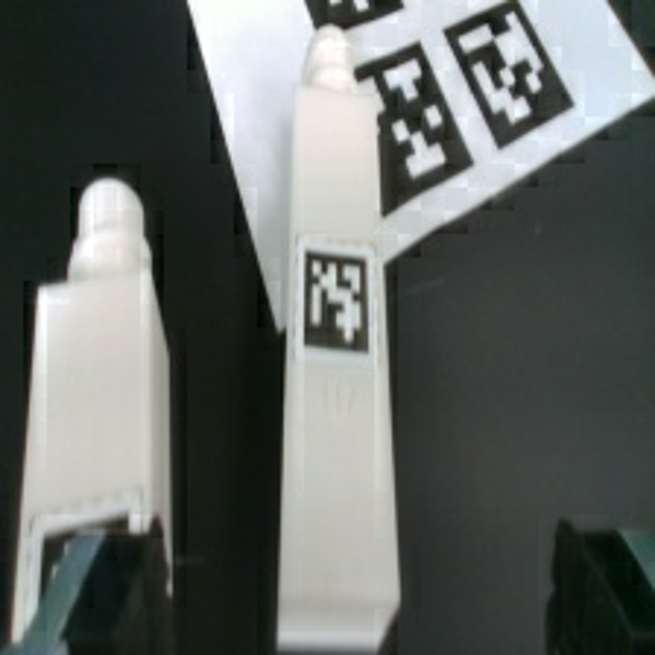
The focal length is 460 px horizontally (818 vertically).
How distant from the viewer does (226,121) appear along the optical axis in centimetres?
19.8

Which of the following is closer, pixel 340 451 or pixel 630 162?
pixel 340 451

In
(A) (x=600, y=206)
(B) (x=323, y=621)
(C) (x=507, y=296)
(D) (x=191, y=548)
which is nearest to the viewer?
(B) (x=323, y=621)

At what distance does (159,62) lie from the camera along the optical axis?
0.205 m

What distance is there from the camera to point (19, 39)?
7.90 inches

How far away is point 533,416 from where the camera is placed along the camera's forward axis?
17.0cm

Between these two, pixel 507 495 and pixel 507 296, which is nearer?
pixel 507 495

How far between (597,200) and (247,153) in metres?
0.155

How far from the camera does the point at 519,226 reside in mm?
198

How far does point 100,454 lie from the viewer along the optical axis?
0.119 metres

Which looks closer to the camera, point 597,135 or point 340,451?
point 340,451

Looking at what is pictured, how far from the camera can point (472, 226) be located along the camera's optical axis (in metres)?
0.195

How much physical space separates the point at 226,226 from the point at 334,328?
0.065 meters

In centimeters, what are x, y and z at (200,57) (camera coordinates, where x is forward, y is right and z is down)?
(20.9, -5.9, -6.7)

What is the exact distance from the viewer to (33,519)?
113 mm

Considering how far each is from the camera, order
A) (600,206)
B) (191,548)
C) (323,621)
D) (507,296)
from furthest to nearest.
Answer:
1. (600,206)
2. (507,296)
3. (191,548)
4. (323,621)

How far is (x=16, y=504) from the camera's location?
5.59 inches

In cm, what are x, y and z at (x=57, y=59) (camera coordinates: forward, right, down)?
(19.9, -11.8, -6.4)

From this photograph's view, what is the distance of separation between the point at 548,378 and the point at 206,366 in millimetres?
127

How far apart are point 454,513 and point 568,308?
2.92 inches

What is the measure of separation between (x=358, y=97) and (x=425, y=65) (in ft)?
0.226

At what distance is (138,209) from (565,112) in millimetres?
193

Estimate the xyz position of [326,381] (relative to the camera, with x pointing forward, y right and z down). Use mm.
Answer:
(132, -2, 10)
